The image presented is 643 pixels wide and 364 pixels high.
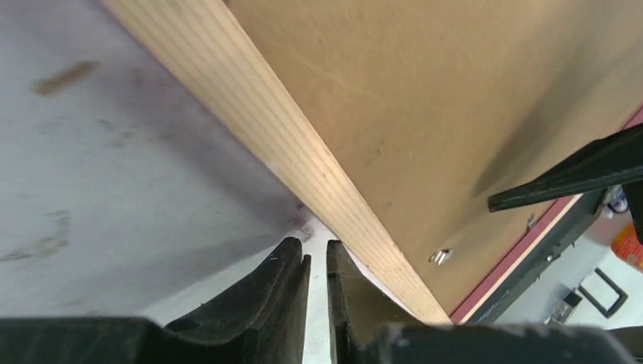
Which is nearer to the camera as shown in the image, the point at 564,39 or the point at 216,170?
the point at 216,170

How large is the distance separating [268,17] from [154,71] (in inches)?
1.11

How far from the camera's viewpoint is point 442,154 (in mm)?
178

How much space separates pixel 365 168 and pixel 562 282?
71.6cm

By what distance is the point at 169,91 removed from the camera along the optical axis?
0.096 meters

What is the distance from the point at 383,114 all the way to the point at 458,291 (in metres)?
0.200

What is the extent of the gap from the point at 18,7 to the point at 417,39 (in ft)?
0.332

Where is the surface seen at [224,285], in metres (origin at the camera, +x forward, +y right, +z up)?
(0.147, -0.034, -0.037)

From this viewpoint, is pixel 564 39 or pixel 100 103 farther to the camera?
pixel 564 39

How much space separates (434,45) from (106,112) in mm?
99

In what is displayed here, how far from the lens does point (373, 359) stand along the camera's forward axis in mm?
34

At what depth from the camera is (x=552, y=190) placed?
18.8 centimetres

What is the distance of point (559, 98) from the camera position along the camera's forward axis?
225 mm

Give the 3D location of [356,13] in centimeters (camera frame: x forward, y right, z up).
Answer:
(11.1, 0.9, 4.4)

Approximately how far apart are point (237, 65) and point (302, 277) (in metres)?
0.070

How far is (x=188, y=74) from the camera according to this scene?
8.9 centimetres

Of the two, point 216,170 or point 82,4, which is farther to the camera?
point 216,170

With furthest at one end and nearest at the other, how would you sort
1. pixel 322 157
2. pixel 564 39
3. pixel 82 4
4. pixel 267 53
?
pixel 564 39 > pixel 322 157 > pixel 267 53 > pixel 82 4

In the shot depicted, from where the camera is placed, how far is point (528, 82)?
0.191 meters

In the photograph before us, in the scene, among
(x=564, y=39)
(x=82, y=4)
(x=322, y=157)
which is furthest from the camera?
(x=564, y=39)

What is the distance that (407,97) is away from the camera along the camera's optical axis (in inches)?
5.62

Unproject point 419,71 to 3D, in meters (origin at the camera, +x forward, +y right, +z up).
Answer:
(0.139, 0.033, 0.036)

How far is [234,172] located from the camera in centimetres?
12.2
